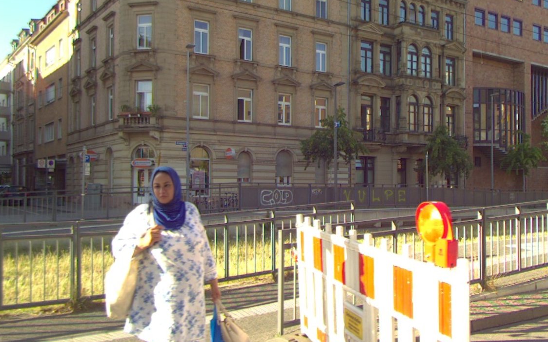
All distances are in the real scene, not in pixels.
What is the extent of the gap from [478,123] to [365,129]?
56.8ft

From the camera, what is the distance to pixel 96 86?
32.5 metres

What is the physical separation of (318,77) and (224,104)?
7.46m

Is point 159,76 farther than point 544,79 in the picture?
No

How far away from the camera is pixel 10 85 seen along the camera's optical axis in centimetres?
5600

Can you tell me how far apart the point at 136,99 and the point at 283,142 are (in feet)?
31.9

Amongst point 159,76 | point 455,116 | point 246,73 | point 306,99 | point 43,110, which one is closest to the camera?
point 159,76

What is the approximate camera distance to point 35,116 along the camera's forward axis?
4580cm

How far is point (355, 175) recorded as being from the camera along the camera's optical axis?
35.9m

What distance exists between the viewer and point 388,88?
36.9 meters

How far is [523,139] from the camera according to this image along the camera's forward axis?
45.3m

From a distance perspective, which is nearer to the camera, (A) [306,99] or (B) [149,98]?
(B) [149,98]

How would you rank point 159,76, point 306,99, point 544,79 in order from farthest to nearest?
point 544,79
point 306,99
point 159,76

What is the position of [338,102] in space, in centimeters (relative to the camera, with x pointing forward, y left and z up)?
(3475, -473, 482)

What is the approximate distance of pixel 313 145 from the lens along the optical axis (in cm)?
2992

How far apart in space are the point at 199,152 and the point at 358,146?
1108 centimetres

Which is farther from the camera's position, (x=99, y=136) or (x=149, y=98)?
(x=99, y=136)

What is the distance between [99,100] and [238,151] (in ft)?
32.0

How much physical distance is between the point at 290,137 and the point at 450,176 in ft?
55.4

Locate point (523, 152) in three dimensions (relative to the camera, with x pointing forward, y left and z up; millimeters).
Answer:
(39940, -21022, 1482)

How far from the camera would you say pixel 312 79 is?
3353 centimetres

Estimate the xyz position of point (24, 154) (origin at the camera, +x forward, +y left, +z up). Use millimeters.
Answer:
(48725, 24919, 1601)

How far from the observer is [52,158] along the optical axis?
35.4 meters
